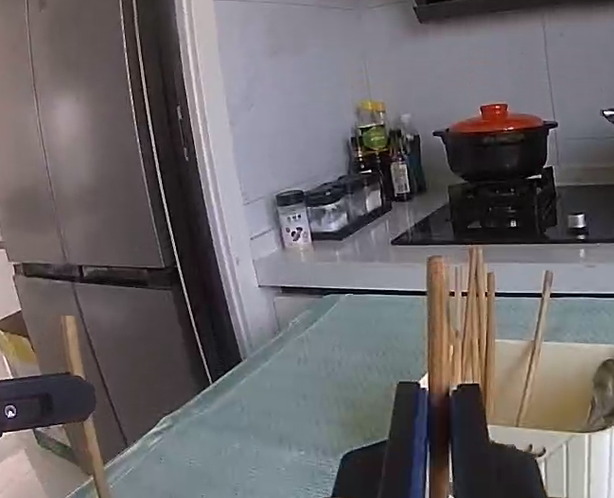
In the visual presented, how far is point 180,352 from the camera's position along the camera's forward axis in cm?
124.9

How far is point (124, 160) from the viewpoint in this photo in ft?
3.854

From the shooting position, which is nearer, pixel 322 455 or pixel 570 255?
pixel 322 455

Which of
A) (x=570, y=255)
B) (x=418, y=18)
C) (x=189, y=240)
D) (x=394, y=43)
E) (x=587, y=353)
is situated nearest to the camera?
(x=587, y=353)

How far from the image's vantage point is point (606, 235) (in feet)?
2.796

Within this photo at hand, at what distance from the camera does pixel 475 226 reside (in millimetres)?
1059

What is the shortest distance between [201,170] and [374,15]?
28.15 inches

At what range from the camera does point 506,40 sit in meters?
1.274

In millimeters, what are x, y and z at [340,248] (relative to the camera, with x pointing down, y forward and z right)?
(-2, 1104, 63)

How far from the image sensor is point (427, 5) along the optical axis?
1.265 meters

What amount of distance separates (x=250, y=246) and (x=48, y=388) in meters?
0.905

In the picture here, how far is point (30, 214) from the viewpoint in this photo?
1.497 m

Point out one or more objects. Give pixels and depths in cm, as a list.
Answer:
- fridge [83,121]: 122.8 cm
- cream ribbed utensil holder [596,462]: 32.3 cm

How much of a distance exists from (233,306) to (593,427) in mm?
776

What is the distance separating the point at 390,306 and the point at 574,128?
0.702 m

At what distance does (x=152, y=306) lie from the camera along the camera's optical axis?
1.257 meters

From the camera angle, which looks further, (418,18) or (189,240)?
(418,18)

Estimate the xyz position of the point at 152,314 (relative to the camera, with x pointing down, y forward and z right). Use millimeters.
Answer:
(143, 1264, -347)
